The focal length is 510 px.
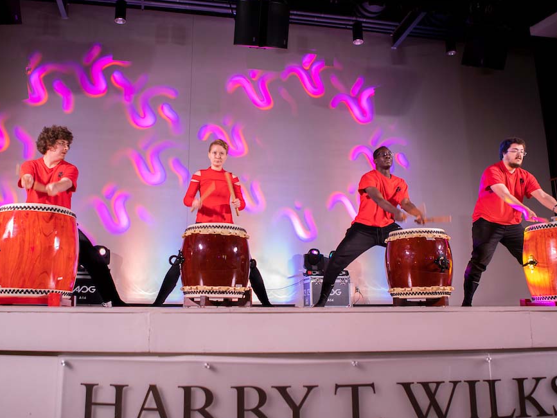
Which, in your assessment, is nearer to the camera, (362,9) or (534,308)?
(534,308)

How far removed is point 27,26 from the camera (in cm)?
702

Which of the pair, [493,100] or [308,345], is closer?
[308,345]

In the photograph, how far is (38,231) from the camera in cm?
235

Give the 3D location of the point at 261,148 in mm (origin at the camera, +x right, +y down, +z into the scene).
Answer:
(-263, -902, 7461)

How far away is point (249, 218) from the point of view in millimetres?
7268

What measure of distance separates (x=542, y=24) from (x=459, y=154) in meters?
2.41

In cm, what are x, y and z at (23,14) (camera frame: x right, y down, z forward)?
(-372, -283, 703)

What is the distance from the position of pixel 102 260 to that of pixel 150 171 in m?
3.73

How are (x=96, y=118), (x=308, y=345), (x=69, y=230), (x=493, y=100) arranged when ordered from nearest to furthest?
(x=308, y=345)
(x=69, y=230)
(x=96, y=118)
(x=493, y=100)

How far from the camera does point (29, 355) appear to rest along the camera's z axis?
1.71 meters

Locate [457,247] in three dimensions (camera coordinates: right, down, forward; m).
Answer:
(2.68, 0.58, 7.87)

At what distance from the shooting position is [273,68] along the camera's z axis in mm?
7692

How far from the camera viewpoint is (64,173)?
3.10 metres

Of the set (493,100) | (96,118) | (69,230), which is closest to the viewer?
(69,230)

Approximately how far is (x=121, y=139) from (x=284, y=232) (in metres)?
2.69

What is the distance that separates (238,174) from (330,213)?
1487 mm

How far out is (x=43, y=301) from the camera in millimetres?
2360

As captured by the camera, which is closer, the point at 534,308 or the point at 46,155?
the point at 534,308

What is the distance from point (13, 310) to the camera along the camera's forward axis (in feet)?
5.67

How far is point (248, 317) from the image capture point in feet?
5.74

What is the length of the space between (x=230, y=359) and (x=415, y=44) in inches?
305

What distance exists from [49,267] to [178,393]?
1072mm
